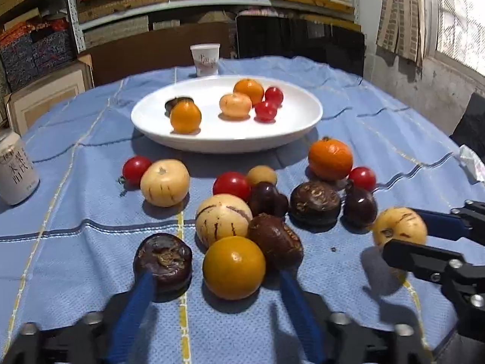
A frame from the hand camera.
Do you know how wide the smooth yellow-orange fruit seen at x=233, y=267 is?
Roughly 3.6 centimeters.

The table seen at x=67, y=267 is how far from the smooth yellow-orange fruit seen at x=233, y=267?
Roughly 13.7 centimeters.

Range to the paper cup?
Roughly 46.2 centimeters.

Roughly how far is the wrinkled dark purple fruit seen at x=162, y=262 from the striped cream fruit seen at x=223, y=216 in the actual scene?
Roughly 4.8 centimeters.

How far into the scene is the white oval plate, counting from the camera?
Roughly 20.6 centimeters.

